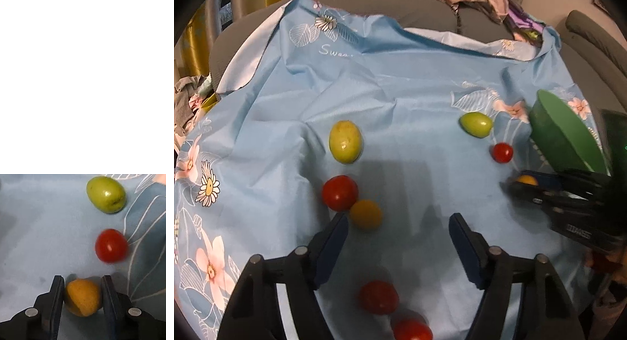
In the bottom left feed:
Q1. What would you say the width of the green fruit near (x=105, y=194) is? Answer in cm. Reply in plain English.
A1. The physical width of the green fruit near (x=105, y=194) comes out to 3.3 centimeters.

Q2. What would you say the width of the red tomato near (x=111, y=245) is? Answer in cm. Reply in plain English.
A2. The physical width of the red tomato near (x=111, y=245) comes out to 2.8 centimeters.

Q3. How much distance separates the camera from the green fruit near (x=105, y=194)? Answer in cm. Reply in plain English.
A3. In this image, the depth of the green fruit near (x=105, y=194) is roughly 15.3 centimeters.

Q4. distance from camera to the red tomato near (x=111, y=245)? Answer in cm. Reply in plain English.
A4. In this image, the depth of the red tomato near (x=111, y=245) is roughly 12.7 centimeters.

Q5. please estimate depth for the yellow-orange fruit near (x=83, y=301)
Answer in cm. Reply in plain English.
A5. The z-distance from the camera to the yellow-orange fruit near (x=83, y=301) is 10.5 centimeters.

